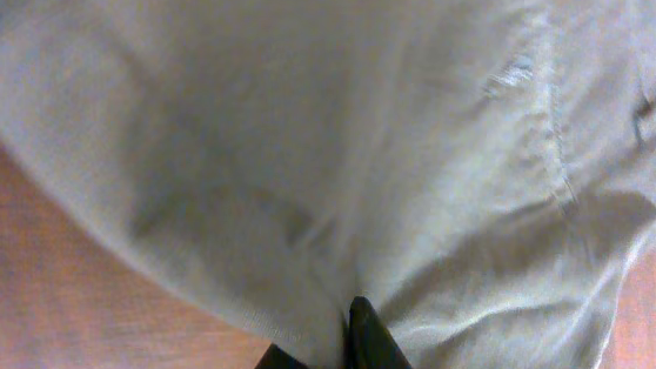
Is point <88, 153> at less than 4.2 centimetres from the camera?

No

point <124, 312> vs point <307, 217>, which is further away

Point <307, 217>

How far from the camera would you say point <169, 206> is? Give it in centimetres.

Approx. 11.0 centimetres

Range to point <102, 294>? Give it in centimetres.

Approx. 10.5 centimetres

